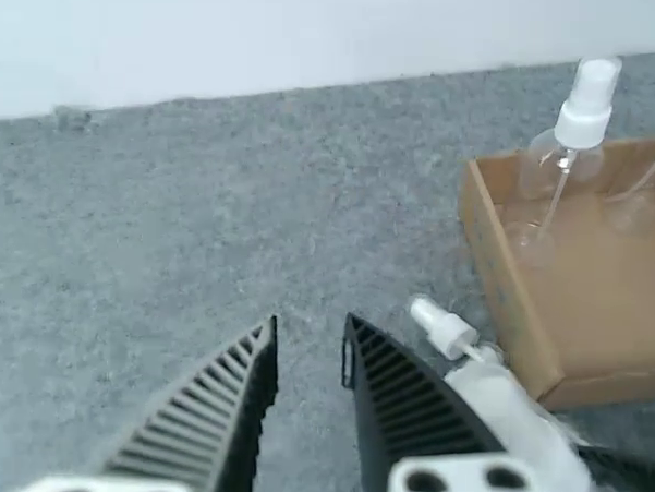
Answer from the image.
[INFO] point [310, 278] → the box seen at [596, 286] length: 18.5 cm
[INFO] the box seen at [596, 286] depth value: 31.6 cm
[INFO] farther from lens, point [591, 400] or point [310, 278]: Point [310, 278]
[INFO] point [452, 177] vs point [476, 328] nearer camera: Point [476, 328]
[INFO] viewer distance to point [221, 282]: 32.7 cm
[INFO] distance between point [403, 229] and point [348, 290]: 6.1 cm
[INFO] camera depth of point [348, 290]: 31.4 cm
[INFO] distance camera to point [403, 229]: 33.7 cm
